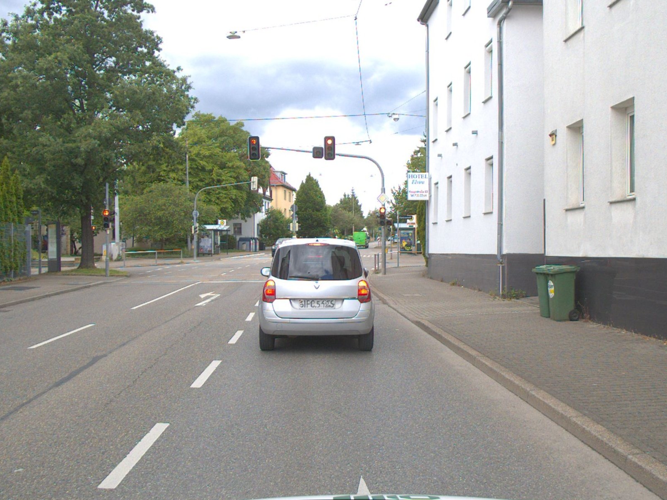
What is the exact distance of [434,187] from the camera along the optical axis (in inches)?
999

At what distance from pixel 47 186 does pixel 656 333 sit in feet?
94.4

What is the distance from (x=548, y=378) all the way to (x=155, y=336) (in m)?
6.52

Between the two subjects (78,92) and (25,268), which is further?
(78,92)

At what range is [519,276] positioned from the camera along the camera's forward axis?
54.5 feet

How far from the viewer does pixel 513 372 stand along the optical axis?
7427 millimetres

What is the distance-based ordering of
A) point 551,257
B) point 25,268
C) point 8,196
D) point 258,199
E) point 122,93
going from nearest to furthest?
1. point 551,257
2. point 8,196
3. point 25,268
4. point 122,93
5. point 258,199

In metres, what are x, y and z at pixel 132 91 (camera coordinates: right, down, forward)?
(-9.58, -7.20, 32.29)

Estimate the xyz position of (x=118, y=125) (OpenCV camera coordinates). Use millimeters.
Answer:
(-9974, -5494, 31451)

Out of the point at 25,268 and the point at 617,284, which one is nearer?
the point at 617,284

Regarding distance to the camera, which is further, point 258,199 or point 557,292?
point 258,199

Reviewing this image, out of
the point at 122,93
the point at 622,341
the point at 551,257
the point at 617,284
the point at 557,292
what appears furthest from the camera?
the point at 122,93

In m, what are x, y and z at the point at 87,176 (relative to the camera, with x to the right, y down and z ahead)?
(-12.00, -3.43, 33.19)

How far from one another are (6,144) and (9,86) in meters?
2.51

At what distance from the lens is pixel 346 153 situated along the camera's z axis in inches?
1220

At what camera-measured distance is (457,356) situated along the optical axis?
30.3 ft

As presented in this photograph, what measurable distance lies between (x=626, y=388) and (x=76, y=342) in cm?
804

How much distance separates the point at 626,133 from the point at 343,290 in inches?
214

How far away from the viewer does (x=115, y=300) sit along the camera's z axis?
63.2 feet

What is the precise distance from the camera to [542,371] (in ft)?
24.6

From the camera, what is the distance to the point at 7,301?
18.6m

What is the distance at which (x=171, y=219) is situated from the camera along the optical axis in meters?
58.0

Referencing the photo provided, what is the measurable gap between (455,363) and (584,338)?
7.51ft
